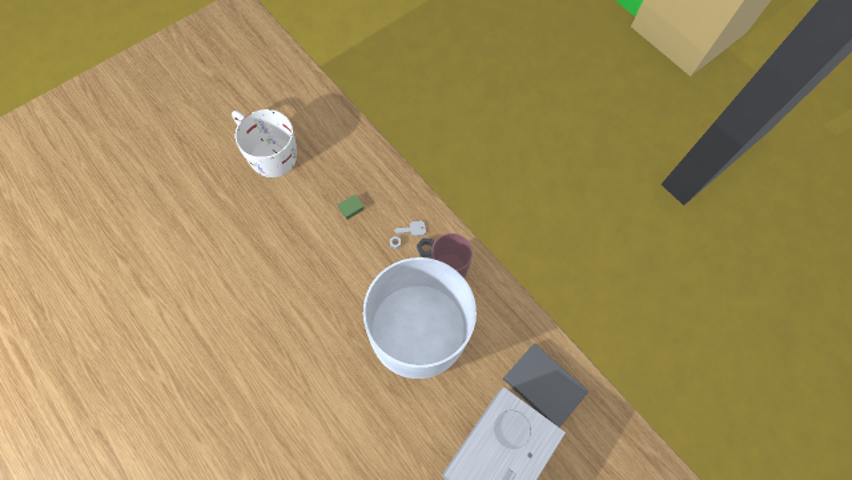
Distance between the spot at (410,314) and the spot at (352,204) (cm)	19.1 centimeters
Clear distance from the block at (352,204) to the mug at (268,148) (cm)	10.0 centimeters
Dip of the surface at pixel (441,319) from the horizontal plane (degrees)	0 deg
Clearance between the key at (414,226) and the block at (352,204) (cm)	5.8 centimeters
